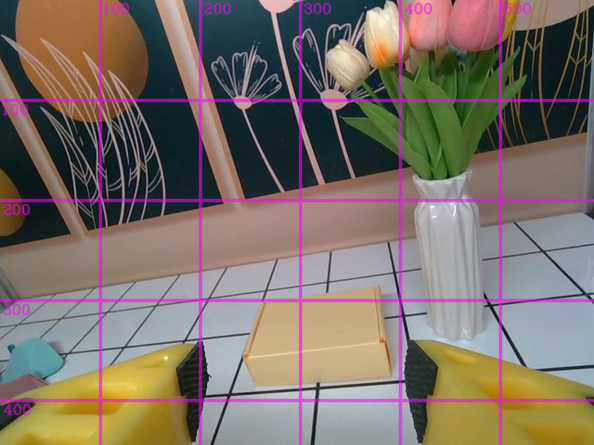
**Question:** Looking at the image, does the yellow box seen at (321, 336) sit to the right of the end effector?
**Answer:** Yes

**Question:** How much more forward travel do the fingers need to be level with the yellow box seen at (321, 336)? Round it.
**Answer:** Approx. 23 centimeters

